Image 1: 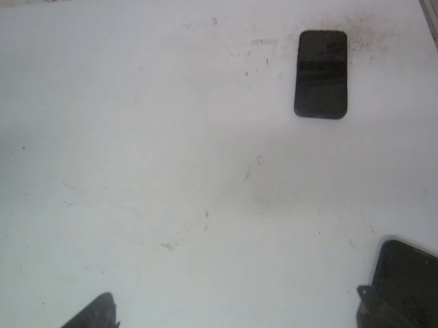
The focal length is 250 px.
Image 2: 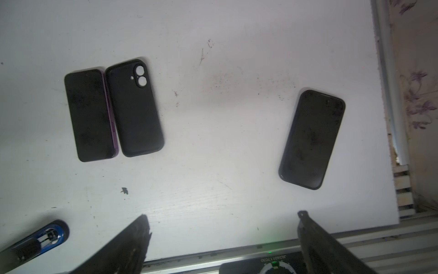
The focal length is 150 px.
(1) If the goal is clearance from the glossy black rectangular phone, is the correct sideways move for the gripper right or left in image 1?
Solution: left
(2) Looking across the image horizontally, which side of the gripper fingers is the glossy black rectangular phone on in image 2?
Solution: left
